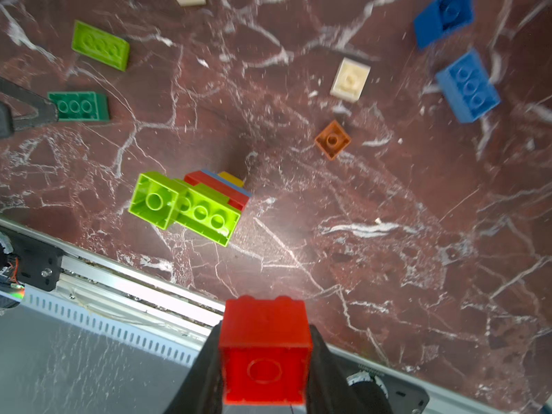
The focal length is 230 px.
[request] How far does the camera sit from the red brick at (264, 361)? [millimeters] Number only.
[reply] 80
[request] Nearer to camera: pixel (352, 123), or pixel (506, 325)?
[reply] pixel (352, 123)
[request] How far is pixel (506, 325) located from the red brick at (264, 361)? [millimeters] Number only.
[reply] 458
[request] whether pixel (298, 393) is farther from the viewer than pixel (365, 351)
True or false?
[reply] false
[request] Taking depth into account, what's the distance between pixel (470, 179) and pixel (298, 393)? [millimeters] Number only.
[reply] 348
